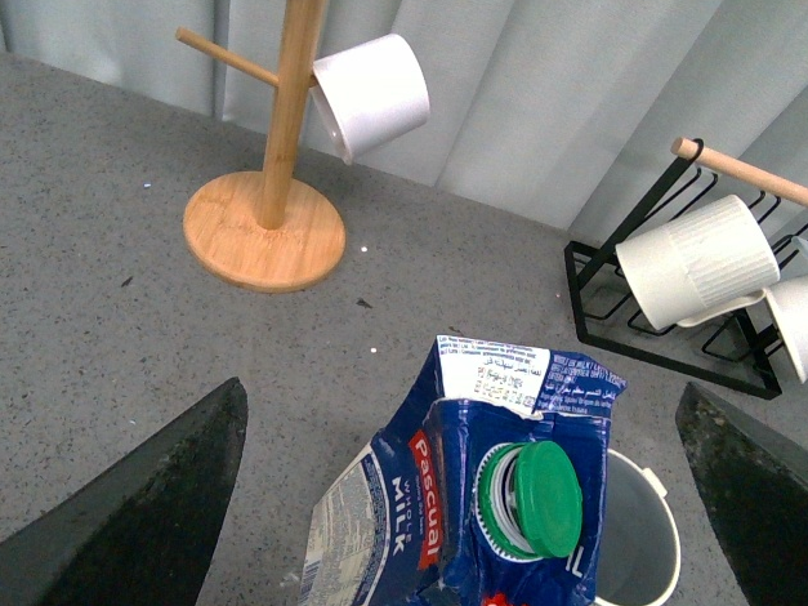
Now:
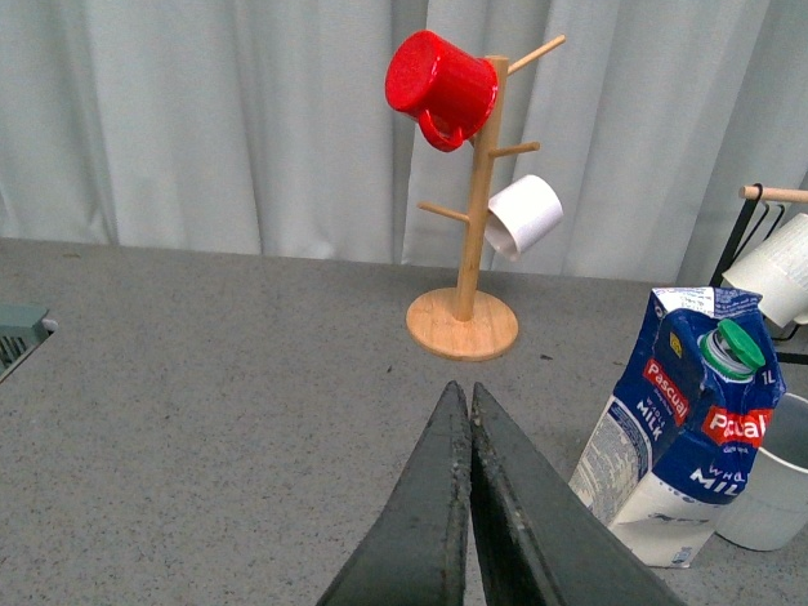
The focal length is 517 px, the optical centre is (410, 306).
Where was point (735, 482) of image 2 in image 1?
out of view
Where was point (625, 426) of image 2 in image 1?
[374, 495]
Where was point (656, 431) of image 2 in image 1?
[399, 539]
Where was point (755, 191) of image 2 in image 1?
[693, 148]
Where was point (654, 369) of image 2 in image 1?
[422, 447]
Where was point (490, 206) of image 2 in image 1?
[315, 70]
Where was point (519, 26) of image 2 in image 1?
out of view
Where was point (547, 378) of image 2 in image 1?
[353, 335]
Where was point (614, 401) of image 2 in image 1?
[369, 455]
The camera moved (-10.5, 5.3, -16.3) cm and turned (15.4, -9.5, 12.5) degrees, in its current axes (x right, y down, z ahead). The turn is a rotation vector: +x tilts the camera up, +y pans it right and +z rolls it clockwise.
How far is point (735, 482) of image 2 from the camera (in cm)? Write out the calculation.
Same point in image 1: out of view, so can't triangulate
Depth by eye ≈ 27.5 cm
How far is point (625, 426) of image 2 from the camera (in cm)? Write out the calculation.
Same point in image 1: (374, 495)
Lens distortion: small
With the camera's turn undone = (374, 495) rotated by (-15.4, 9.5, -12.5) degrees = (527, 671)
Disparity in y = 671 − 426 = 245 px
Pixels from centre = 671 − 306 = 365 px
Depth = (focal length × move down − pixels from centre × move ahead) ÷ disparity = (517 × 5.3 − 365 × (-16.3)) ÷ 245 = (2740.1 − (-5949.5)) ÷ 245 = 8689.6 ÷ 245 = 35.5 cm
